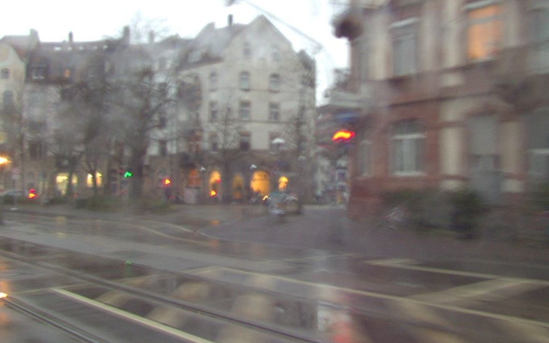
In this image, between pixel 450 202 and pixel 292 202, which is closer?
pixel 450 202

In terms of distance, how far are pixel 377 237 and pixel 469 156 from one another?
5848 millimetres

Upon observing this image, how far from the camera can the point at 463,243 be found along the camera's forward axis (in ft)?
42.6

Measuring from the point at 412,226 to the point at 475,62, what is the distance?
6.04 m

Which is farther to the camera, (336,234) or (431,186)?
(431,186)

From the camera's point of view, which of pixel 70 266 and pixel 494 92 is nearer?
pixel 70 266

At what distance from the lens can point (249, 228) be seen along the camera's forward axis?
19928 mm

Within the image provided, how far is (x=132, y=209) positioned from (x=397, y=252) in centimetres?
2244

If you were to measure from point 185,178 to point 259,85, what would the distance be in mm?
13694

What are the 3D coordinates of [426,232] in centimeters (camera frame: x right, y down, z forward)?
(443, 173, 1602)

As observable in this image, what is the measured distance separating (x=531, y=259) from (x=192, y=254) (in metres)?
6.67

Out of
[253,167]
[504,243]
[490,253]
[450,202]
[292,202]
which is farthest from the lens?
[253,167]

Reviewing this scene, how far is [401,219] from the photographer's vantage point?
1865cm

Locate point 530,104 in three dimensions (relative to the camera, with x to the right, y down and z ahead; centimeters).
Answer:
(822, -207, 1784)

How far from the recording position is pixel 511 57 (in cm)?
1716

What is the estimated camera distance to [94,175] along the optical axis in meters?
64.7

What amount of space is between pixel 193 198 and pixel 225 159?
6191 mm

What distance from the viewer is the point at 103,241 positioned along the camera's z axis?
14255mm

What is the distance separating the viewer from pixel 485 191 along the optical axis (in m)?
16.5

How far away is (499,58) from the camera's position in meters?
17.4

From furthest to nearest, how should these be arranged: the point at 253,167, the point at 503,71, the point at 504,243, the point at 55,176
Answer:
1. the point at 55,176
2. the point at 253,167
3. the point at 503,71
4. the point at 504,243

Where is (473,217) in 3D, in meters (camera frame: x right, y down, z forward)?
(5.55, 1.25, 15.36)

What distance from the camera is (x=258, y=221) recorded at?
23.0 meters
